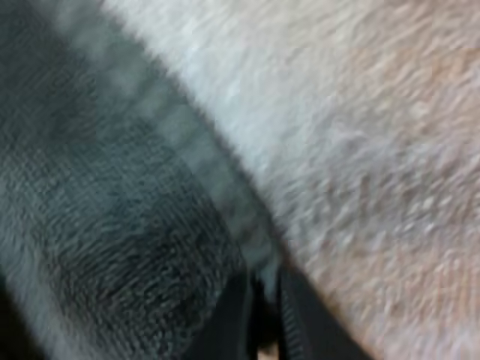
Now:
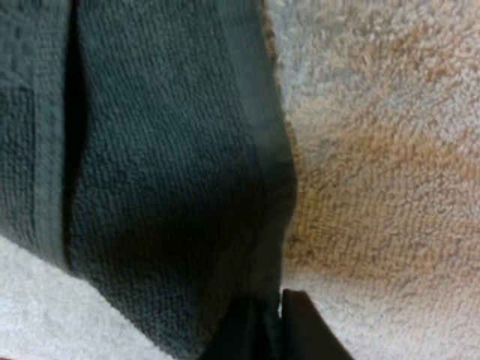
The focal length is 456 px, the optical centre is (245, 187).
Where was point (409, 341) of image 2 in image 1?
out of view
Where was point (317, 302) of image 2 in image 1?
out of view
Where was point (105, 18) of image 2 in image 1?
out of view
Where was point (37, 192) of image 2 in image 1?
out of view
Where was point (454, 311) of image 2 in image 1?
out of view
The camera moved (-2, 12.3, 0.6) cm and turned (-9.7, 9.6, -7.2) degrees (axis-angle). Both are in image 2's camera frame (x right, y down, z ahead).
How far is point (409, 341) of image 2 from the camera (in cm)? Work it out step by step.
Same point in image 1: out of view, so can't triangulate
Estimated depth ≈ 18.4 cm
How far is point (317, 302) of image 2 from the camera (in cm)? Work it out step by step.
Same point in image 1: out of view, so can't triangulate
Estimated depth ≈ 18.2 cm
